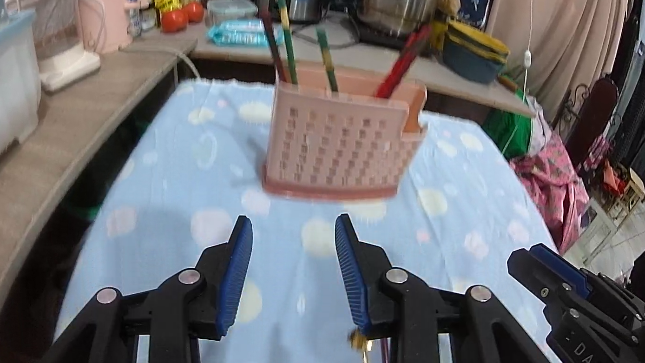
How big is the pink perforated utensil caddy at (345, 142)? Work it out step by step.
Real size: about 16.1 cm
Edge pixels: (337, 199), (357, 70)
Size in the image = sqrt((357 - 337)^2 + (199 - 70)^2) = 131 px
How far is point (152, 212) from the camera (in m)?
0.297
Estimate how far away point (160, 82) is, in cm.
50.9
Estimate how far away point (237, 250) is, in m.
0.096
